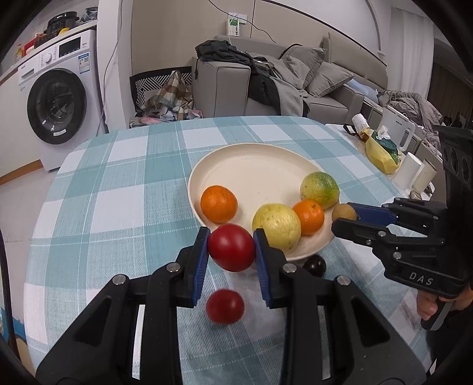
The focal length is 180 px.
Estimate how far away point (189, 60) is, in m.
1.238
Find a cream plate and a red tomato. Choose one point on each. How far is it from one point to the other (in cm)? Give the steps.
Cream plate: pixel (251, 166), depth ≈ 27.7 cm
Red tomato: pixel (231, 247), depth ≈ 9.8 cm
Offset in the image plane ≈ 7.1 cm
Depth offset = 27.7 − 9.8 = 17.9 cm
Distance = √(offset in the image plane² + depth offset²) = √(7.1² + 17.9²) = 19.3 cm
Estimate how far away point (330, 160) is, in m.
0.332
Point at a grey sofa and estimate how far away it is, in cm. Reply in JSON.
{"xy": [322, 105], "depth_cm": 109.4}
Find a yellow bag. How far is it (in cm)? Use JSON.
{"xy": [380, 155], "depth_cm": 48.1}
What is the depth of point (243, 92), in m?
0.872
